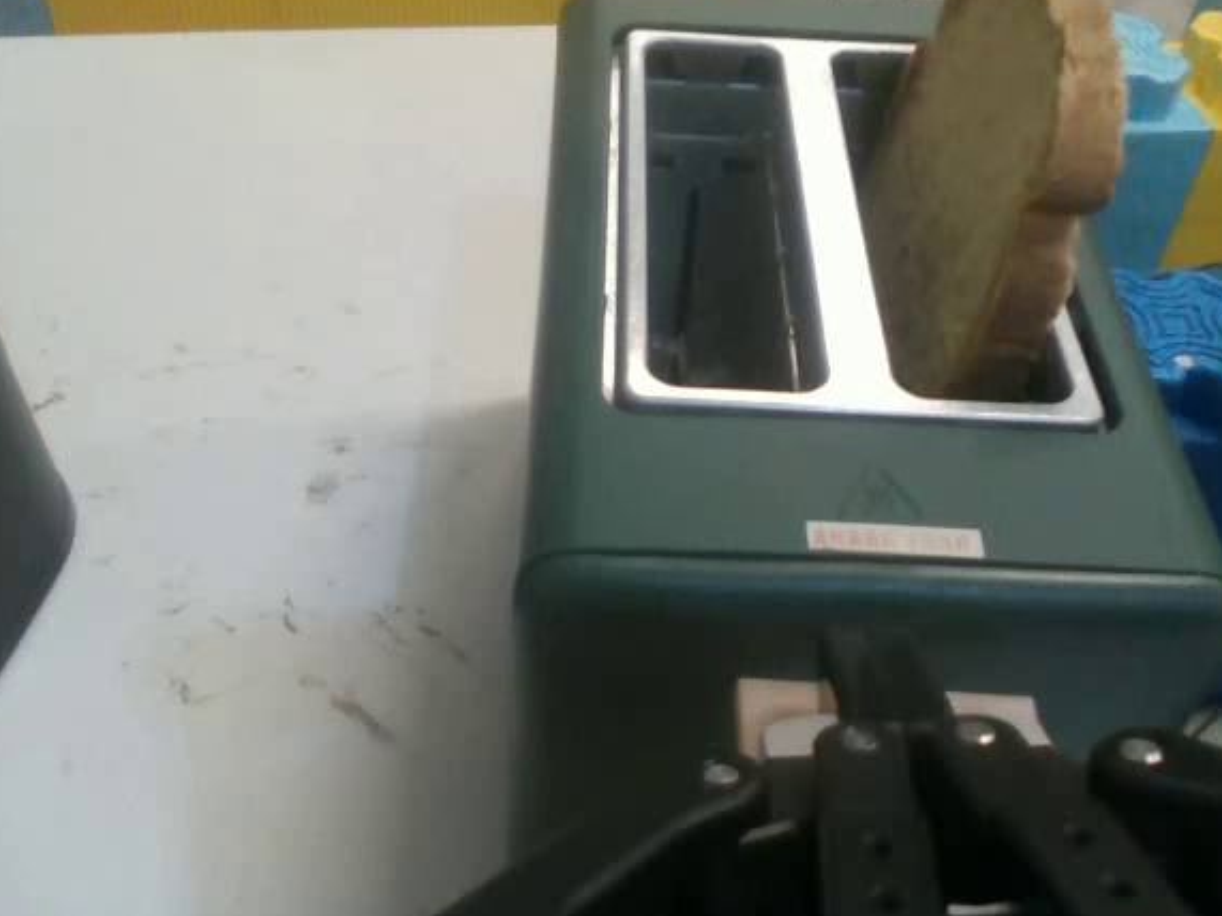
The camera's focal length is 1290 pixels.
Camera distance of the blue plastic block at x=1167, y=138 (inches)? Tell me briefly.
About 43.8 inches from the camera.
